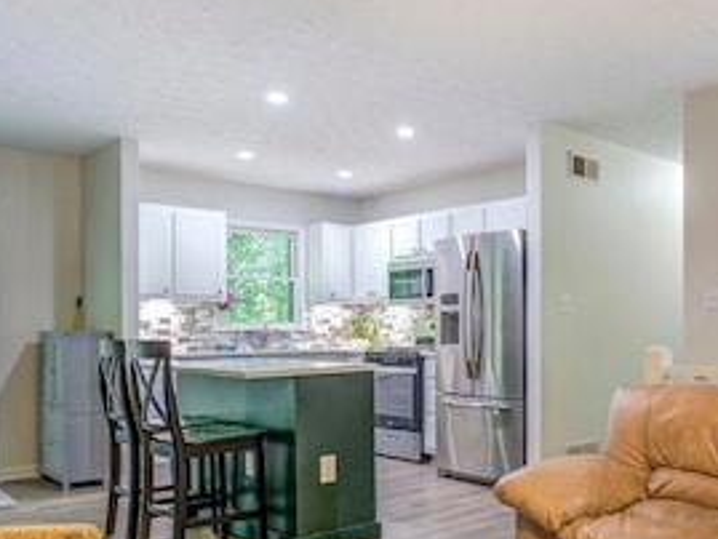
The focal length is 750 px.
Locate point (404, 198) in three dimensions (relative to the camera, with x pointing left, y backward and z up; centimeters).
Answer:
(-52, -783, 71)

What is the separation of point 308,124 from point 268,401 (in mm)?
2129

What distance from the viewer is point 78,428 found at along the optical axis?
5956 mm

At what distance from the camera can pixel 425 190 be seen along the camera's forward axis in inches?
296

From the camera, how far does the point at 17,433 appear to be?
654 centimetres

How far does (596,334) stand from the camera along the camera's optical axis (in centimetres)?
534

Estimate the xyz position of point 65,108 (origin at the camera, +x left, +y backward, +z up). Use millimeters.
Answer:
(1748, -5312, 986)

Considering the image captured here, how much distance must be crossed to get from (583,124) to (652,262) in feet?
4.71

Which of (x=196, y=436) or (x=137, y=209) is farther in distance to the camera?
(x=137, y=209)

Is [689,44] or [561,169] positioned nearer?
[689,44]

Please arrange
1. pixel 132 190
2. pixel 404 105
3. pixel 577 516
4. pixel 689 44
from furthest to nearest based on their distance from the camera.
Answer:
pixel 132 190 > pixel 404 105 > pixel 689 44 > pixel 577 516

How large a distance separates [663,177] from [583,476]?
399 centimetres

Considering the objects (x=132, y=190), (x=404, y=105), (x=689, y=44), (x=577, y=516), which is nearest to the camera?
(x=577, y=516)

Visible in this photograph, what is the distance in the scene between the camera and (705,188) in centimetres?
417

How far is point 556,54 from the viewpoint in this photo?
382 cm

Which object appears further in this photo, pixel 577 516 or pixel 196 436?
pixel 196 436

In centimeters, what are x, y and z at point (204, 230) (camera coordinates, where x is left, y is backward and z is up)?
(127, -711, 32)

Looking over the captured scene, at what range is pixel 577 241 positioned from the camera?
5243mm

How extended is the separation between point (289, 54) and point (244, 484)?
7.55 ft

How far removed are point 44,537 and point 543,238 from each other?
3503 mm

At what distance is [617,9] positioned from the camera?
127 inches

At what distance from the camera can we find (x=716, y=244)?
4.09 meters

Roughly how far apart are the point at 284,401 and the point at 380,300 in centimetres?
360
